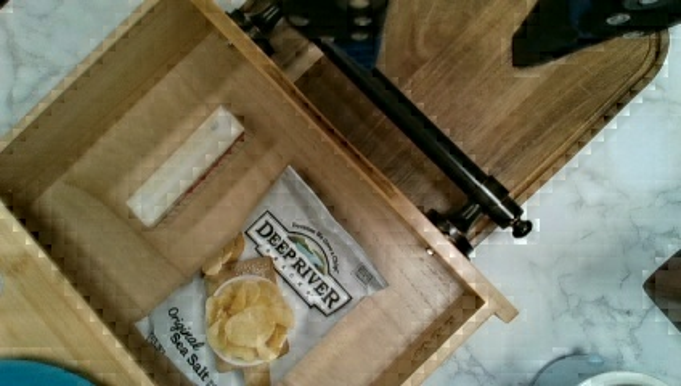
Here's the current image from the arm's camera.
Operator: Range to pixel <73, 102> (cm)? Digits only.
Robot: 40.4
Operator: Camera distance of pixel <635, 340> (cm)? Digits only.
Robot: 42.9
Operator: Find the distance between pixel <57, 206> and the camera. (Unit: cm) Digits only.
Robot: 45.1
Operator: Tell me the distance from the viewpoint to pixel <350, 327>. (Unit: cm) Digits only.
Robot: 42.3
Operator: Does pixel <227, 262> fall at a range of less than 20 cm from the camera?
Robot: No
